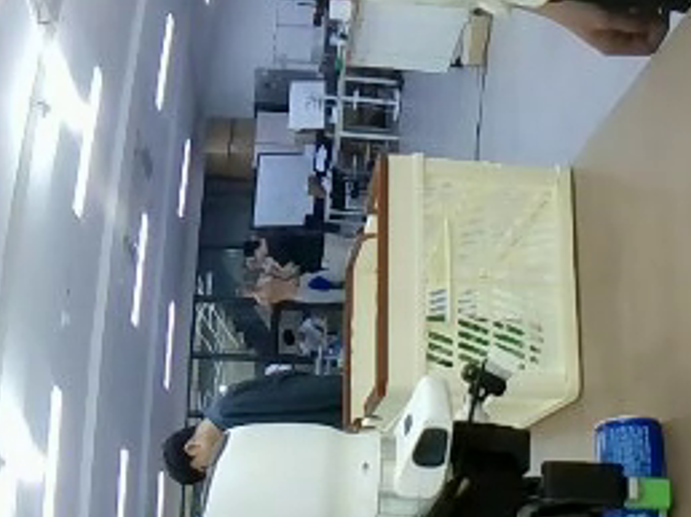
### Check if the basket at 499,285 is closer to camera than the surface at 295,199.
Yes.

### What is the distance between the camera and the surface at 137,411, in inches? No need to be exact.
It's 189 inches away.

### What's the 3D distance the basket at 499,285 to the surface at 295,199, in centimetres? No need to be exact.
Straight line: 406 centimetres.

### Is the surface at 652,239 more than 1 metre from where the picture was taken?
No.

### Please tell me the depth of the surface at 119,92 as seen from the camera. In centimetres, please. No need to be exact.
Somewhere near 489 centimetres.

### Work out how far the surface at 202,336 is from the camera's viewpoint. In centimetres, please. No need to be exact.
It's roughly 502 centimetres from the lens.

